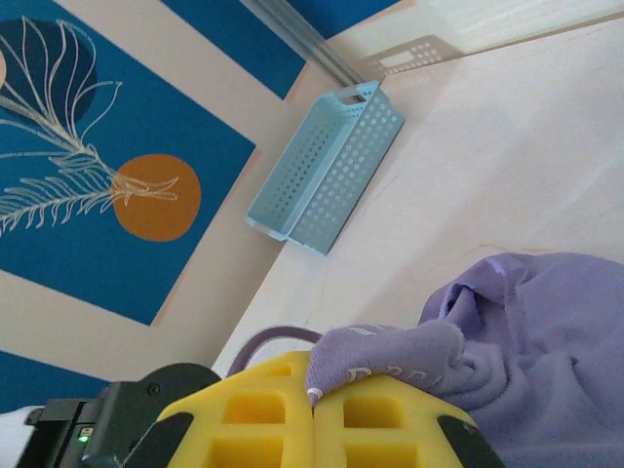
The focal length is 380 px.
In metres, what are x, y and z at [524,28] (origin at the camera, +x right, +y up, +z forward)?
(0.284, 0.272, 0.503)

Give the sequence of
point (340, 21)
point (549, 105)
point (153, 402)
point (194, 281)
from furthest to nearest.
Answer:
point (194, 281) > point (340, 21) > point (549, 105) > point (153, 402)

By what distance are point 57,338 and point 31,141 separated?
33.4 centimetres

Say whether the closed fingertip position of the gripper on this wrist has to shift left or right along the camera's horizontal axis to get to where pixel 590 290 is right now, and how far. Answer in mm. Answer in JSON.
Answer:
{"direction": "right", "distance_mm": 201}

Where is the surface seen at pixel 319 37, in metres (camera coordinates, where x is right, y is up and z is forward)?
(0.019, 0.393, 0.762)

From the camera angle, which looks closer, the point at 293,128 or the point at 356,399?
the point at 356,399

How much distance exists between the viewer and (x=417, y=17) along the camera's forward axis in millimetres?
583

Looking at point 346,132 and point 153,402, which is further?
point 346,132

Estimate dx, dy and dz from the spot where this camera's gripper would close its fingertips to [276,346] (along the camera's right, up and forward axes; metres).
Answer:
(-0.055, -0.145, 0.512)

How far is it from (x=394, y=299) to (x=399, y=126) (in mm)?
312

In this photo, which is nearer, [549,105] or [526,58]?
[549,105]

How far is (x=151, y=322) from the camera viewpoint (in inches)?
28.80

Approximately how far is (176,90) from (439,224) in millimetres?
515

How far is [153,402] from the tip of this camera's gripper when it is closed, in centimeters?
13.4

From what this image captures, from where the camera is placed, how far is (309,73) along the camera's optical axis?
31.45 inches

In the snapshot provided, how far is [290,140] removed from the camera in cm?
80.3

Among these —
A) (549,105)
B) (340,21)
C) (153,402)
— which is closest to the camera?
(153,402)

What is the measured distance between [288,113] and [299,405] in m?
0.778

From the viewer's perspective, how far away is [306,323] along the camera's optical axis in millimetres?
578

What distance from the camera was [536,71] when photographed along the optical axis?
46.9 centimetres

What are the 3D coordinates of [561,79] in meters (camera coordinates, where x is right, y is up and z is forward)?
(0.288, 0.177, 0.434)

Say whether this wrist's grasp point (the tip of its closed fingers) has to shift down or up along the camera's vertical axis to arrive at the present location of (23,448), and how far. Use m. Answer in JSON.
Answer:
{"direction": "down", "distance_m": 0.100}

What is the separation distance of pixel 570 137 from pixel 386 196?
0.247m

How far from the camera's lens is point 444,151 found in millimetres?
530

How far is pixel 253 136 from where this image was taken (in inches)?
30.14

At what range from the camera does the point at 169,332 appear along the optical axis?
0.750 meters

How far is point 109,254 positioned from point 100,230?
46 millimetres
